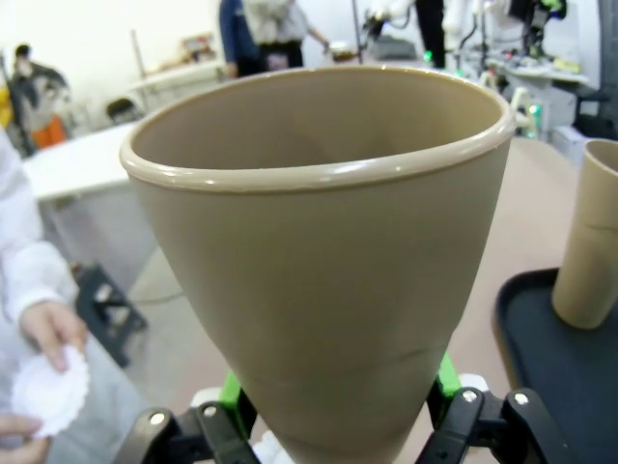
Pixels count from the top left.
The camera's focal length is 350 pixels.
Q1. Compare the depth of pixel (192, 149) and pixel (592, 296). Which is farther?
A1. pixel (592, 296)

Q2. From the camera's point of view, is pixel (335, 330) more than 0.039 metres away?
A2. yep

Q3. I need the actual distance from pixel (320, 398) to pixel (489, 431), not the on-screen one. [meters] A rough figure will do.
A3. 0.05 metres

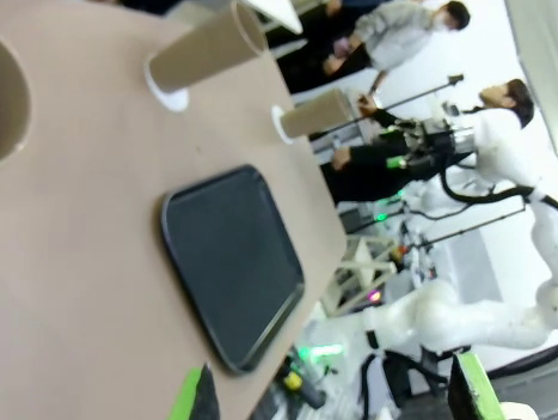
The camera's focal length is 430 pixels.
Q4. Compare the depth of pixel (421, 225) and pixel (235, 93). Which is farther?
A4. pixel (421, 225)

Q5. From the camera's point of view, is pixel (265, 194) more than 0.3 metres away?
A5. yep

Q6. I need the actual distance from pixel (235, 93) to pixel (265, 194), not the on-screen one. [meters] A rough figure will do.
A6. 0.22 metres

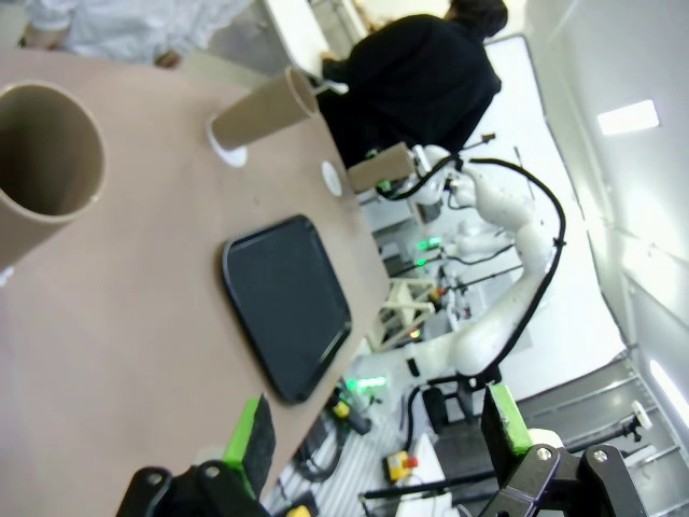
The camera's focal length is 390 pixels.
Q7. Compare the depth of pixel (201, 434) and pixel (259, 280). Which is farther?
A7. pixel (259, 280)

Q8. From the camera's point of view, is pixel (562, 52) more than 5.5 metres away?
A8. nope

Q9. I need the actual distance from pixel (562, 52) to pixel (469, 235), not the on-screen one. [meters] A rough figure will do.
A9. 1.96 metres

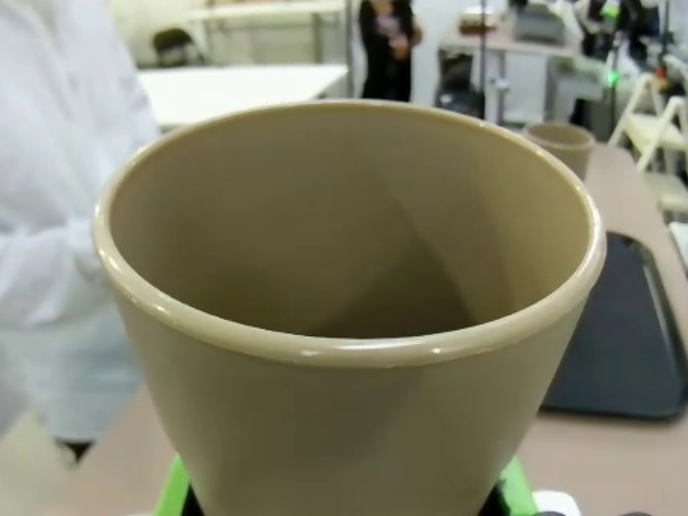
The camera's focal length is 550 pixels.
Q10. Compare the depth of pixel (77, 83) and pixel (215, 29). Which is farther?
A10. pixel (215, 29)

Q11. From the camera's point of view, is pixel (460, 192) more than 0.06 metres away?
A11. yep

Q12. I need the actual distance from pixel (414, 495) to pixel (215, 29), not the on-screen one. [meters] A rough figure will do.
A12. 4.22 metres

